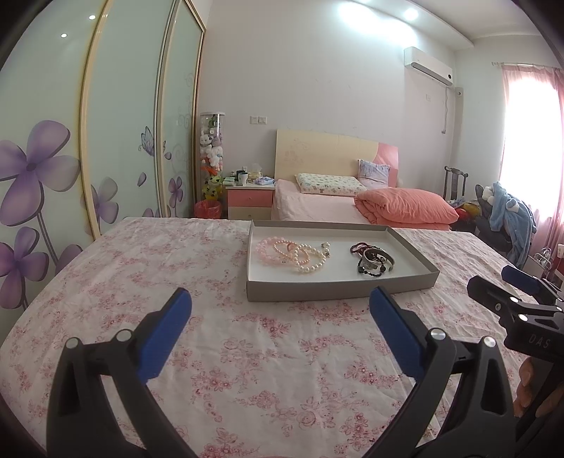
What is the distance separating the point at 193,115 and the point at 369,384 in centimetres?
244.9

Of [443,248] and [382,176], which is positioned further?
[382,176]

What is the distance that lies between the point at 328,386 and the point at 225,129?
2.364m

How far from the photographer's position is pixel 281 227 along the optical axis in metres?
0.461

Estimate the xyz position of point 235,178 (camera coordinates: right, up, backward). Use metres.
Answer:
(-0.469, 0.524, -2.142)

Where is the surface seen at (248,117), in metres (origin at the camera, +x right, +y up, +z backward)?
(-0.348, 1.188, -2.061)

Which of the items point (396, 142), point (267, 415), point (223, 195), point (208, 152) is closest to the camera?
point (267, 415)

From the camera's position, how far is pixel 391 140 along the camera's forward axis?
2.273 m

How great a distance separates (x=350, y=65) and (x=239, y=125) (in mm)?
1482

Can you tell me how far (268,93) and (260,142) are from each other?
1.839 feet

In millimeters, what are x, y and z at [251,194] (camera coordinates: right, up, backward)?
(-281, 339, -2028)

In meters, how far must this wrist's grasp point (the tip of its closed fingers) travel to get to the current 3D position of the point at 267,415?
0.130

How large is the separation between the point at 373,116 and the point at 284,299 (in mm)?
2589

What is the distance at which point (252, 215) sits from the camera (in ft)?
6.942

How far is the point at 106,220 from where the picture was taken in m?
0.809

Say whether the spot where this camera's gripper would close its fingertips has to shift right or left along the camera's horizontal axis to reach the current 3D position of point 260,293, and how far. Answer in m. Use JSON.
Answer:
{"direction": "left", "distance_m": 0.027}

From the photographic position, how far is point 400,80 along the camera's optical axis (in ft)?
6.374

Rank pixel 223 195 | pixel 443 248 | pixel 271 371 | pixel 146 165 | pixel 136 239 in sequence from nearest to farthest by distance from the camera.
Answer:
pixel 271 371, pixel 136 239, pixel 443 248, pixel 146 165, pixel 223 195

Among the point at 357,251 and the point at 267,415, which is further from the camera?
the point at 357,251

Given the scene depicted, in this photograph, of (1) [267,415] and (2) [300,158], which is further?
(2) [300,158]

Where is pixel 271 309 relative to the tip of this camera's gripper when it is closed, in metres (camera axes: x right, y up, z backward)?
(-0.012, -0.069, -0.139)

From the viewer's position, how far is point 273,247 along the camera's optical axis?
0.388m

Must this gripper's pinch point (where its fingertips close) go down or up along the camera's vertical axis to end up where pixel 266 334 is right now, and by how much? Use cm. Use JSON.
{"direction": "down", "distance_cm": 8.7}

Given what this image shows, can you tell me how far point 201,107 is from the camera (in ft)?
6.386

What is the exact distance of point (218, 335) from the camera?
22.0cm

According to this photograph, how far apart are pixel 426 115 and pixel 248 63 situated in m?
2.355

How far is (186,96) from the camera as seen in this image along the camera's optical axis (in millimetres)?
1637
